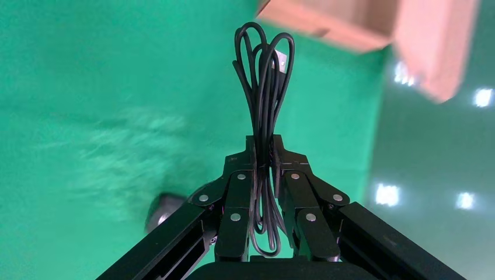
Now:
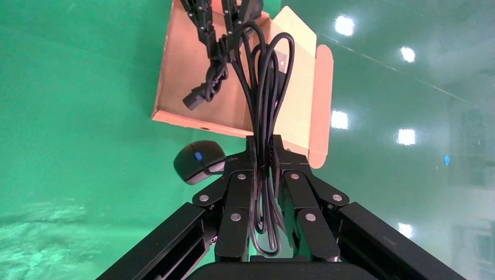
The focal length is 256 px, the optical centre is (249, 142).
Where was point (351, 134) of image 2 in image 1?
out of view
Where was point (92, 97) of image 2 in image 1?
out of view
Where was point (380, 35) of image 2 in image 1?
out of view
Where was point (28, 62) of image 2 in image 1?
out of view
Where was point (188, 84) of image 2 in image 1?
out of view
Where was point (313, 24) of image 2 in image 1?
out of view
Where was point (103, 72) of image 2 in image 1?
out of view
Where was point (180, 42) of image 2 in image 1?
out of view
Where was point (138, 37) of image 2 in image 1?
out of view
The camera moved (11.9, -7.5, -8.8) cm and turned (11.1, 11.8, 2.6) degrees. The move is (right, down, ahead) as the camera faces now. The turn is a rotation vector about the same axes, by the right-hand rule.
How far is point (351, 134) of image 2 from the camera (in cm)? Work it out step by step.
Same point in image 1: out of view, so can't triangulate
Estimated depth ≈ 66.1 cm
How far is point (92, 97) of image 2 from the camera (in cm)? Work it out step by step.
Same point in image 1: out of view, so can't triangulate
Estimated depth ≈ 36.5 cm
